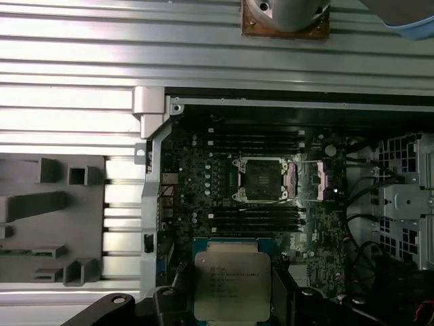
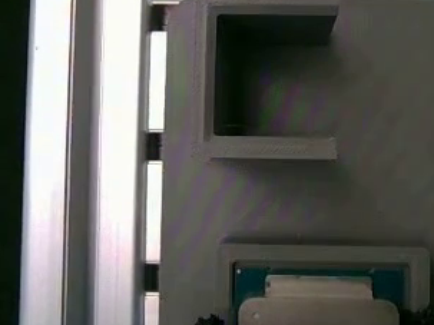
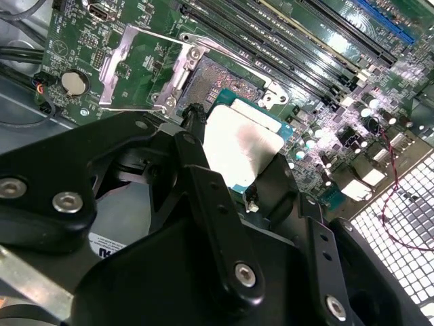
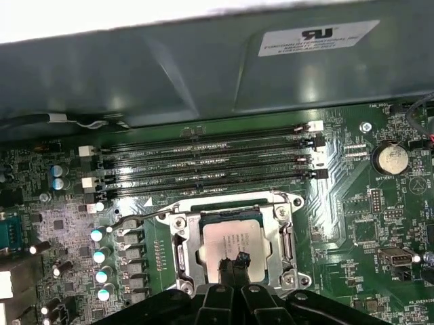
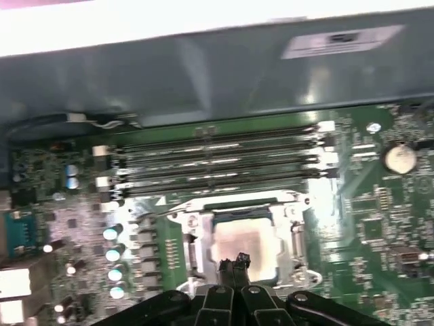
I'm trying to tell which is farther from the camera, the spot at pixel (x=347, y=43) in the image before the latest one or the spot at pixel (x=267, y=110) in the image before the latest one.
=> spot at pixel (x=267, y=110) in the image before the latest one
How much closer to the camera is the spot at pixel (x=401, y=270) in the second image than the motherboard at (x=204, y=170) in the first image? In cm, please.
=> 28.7
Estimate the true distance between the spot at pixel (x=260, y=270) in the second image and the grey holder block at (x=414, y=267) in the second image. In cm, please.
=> 4.2
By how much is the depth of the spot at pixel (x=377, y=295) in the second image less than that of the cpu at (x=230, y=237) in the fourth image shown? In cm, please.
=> 2.8
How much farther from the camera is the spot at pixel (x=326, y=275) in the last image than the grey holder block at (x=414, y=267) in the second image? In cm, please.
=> 4.1
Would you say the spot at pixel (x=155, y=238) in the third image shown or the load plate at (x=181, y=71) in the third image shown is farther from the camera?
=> load plate at (x=181, y=71) in the third image shown
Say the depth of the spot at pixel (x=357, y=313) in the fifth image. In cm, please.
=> 9.4
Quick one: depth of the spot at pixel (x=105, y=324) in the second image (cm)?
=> 18.2
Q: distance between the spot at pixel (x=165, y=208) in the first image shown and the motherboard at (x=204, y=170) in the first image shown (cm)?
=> 8.6
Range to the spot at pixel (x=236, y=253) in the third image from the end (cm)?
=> 6.7
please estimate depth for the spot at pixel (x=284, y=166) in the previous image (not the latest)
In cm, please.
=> 18.5
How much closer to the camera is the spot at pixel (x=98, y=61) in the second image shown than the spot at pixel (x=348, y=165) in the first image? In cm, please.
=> 28.9
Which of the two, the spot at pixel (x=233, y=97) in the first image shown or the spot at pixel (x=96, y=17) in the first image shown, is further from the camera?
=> spot at pixel (x=96, y=17) in the first image shown
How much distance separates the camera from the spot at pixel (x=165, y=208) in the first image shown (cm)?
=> 41.7
